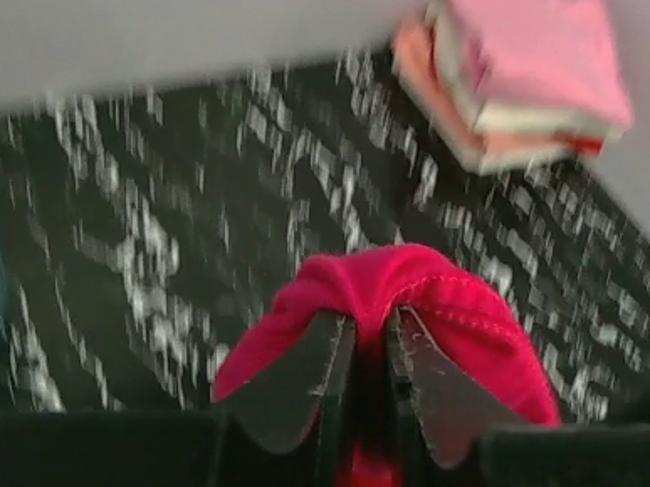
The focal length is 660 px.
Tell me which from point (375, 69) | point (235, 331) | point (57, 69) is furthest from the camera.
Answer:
point (375, 69)

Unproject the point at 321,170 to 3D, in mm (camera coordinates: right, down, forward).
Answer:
(-3, -80, 717)

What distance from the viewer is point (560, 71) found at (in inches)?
28.61

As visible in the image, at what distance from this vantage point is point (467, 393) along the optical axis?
87 millimetres

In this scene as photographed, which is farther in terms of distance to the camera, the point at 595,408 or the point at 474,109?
the point at 474,109

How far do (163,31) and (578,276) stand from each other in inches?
20.74

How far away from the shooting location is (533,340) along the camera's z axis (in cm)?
67.2

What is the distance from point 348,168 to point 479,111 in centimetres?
16.6

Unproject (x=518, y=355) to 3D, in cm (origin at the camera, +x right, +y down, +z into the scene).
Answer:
(3.8, 2.2, 12.6)

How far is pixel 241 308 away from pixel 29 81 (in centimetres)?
29.4

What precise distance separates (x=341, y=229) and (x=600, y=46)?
0.415 metres

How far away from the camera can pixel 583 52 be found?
0.770 metres

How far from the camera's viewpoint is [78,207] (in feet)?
1.988

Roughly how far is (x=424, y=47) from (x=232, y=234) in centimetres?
36.8

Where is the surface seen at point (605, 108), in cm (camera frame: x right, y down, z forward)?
(32.9, -15.9, 73.8)

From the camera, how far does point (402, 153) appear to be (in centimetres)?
76.9

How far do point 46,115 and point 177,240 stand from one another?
0.184 metres

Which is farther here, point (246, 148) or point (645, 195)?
point (645, 195)

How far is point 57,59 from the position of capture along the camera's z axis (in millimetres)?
626

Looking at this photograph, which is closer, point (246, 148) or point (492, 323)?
point (492, 323)

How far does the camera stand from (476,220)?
744 millimetres

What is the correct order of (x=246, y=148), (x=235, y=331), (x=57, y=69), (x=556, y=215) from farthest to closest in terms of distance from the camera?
1. (x=556, y=215)
2. (x=246, y=148)
3. (x=57, y=69)
4. (x=235, y=331)

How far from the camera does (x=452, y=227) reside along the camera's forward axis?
0.727 m
